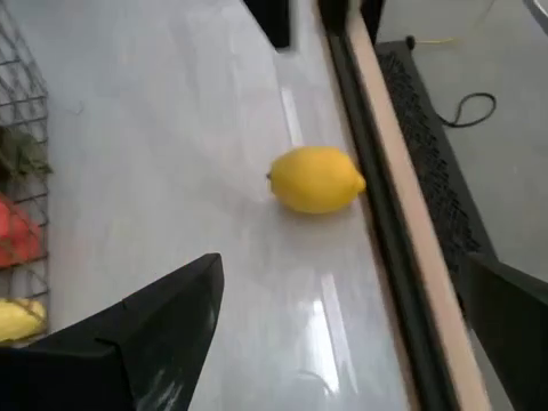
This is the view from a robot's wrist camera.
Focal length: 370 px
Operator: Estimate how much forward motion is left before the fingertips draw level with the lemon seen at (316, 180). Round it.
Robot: Estimated 0.16 meters.
